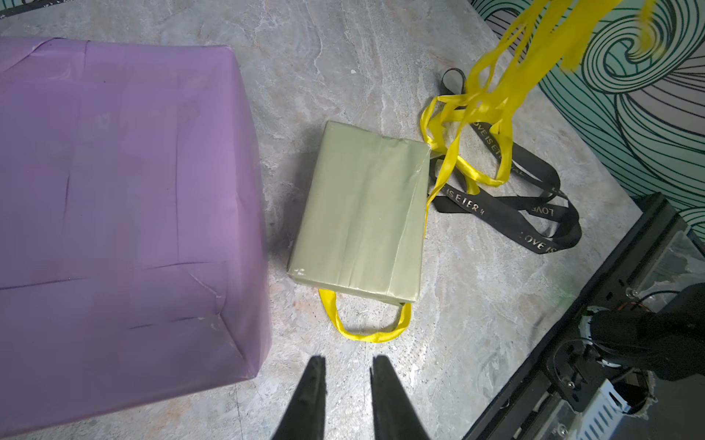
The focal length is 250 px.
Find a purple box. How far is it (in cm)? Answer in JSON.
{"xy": [136, 297], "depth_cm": 14.5}
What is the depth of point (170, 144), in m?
0.17
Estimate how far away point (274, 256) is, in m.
0.29
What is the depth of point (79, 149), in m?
0.16
